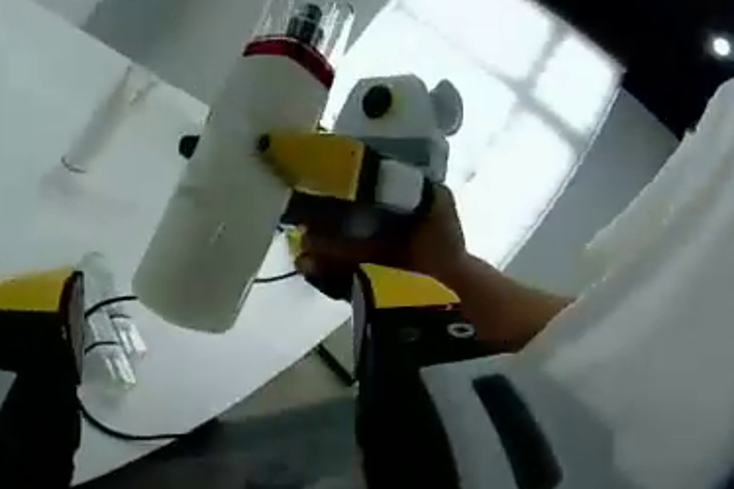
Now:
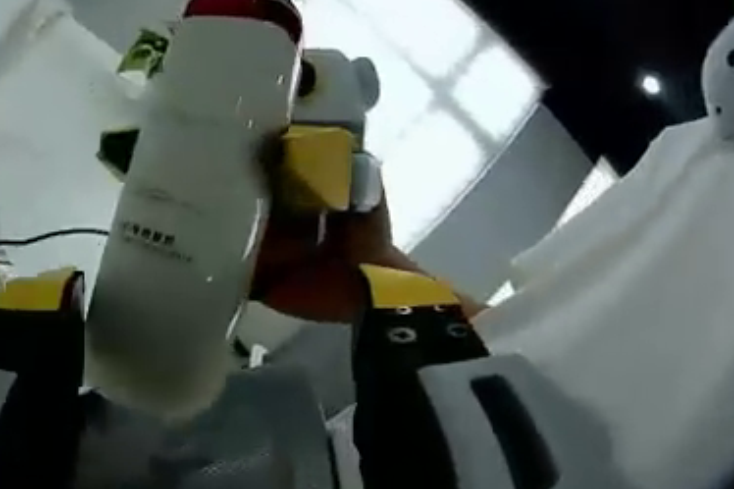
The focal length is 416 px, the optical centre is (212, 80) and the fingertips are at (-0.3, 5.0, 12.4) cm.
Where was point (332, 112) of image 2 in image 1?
[406, 130]
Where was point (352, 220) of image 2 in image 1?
[412, 230]
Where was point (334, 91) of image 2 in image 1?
[409, 111]
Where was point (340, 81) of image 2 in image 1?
[414, 101]
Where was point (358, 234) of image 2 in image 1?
[418, 243]
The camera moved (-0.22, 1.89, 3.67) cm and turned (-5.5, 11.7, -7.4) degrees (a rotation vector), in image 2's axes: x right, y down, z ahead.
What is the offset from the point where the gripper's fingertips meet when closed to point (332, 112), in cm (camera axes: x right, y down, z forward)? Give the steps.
Same point in image 1: (406, 130)
Lens distortion: too large to triangulate
Depth ≈ 23.2 cm
Right of the camera ≈ 6.9 cm
Down from the camera ≈ 1.9 cm
From the fingertips = (right, down, depth) - fingertips = (6.9, 1.9, 23.2) - (-0.3, 5.0, 12.4) = (7.2, -3.1, 10.8) cm
Between the fingers? no
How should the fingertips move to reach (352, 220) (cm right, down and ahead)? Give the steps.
Same point in image 1: (412, 230)
Lens distortion: too large to triangulate
Depth ≈ 21.9 cm
Right of the camera ≈ 8.0 cm
Down from the camera ≈ 8.0 cm
From the fingertips = (right, down, depth) - fingertips = (8.0, 8.0, 21.9) - (-0.3, 5.0, 12.4) = (8.3, 3.0, 9.5) cm
Between the fingers? no
